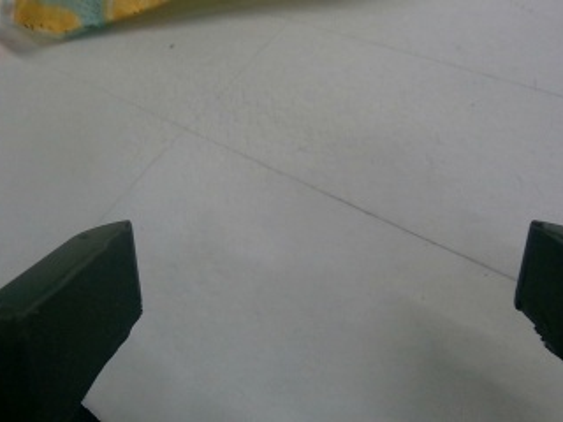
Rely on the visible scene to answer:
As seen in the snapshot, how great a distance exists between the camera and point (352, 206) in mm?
149

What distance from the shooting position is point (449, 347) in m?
0.118

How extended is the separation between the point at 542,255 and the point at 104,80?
8.49 inches

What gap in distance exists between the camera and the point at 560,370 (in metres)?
0.111

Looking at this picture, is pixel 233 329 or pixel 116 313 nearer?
pixel 116 313

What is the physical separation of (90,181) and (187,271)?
0.068 meters

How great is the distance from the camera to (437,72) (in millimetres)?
180

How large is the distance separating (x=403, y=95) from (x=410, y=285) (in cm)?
9.2

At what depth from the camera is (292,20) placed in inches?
8.50

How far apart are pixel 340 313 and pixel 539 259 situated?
0.212 feet

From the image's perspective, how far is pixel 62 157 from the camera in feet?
0.603

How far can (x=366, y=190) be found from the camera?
5.98 inches

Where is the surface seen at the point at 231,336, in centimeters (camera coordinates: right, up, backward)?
(-1.7, -4.3, -13.0)

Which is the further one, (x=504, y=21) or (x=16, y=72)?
(x=16, y=72)

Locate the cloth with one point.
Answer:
(69, 13)

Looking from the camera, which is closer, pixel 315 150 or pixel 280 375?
pixel 280 375

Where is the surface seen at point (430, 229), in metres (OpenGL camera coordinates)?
(0.055, -0.007, -0.140)

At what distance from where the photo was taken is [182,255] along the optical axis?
0.487ft
